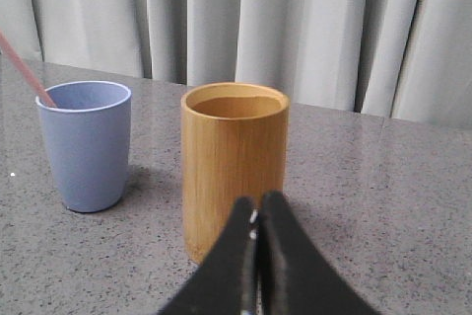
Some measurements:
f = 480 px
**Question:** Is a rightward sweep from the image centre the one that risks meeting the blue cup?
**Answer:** no

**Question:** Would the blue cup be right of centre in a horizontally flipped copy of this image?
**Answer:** yes

